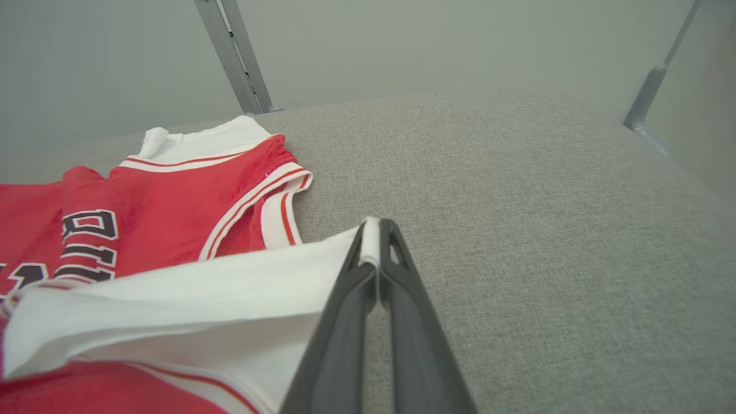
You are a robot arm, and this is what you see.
In camera coordinates, the grey fabric desk near (517,201) has a depth of 20.6 cm.
Seen from the camera, the red jersey near (172,195) lies at a depth of 23.3 cm.
The camera is separated from point (113,96) by 62.9 cm.
From the grey fabric desk near (517,201) to the red jersey near (172,195) it is 27.3 cm.
